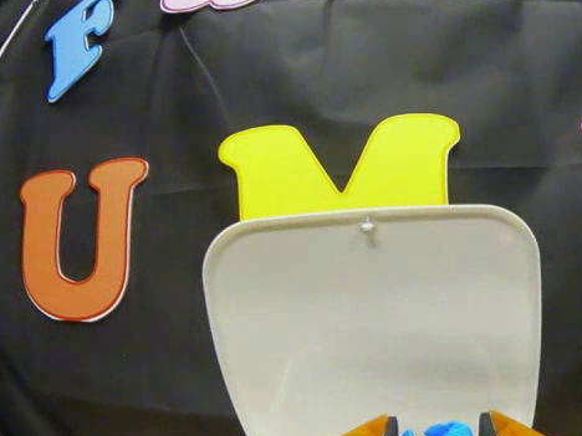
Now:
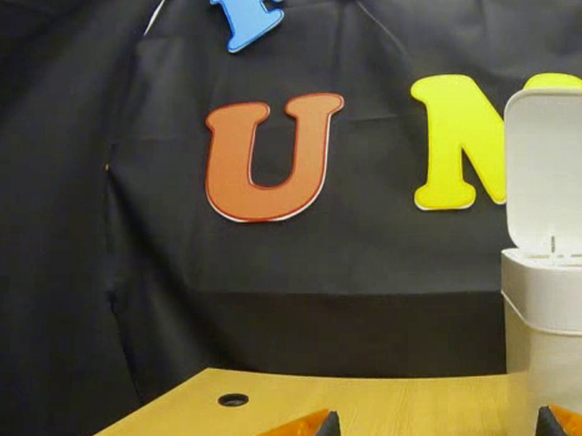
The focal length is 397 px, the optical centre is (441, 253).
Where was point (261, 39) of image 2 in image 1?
[77, 84]
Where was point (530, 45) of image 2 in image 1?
[387, 72]
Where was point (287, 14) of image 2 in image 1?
[107, 50]
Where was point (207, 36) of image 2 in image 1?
[35, 82]
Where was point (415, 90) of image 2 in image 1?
[225, 150]
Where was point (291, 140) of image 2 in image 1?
[94, 222]
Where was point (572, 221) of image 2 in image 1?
out of view
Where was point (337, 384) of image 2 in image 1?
out of view
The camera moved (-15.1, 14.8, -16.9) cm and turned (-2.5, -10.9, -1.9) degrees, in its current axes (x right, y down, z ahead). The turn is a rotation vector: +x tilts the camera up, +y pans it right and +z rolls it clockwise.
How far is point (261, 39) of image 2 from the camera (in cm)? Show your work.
Match in image 1: (77, 84)
Lens distortion: too large to triangulate
Depth by eye ≈ 66.3 cm
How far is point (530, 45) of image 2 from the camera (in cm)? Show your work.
Match in image 1: (387, 72)
Lens distortion: too large to triangulate
Depth by eye ≈ 69.6 cm
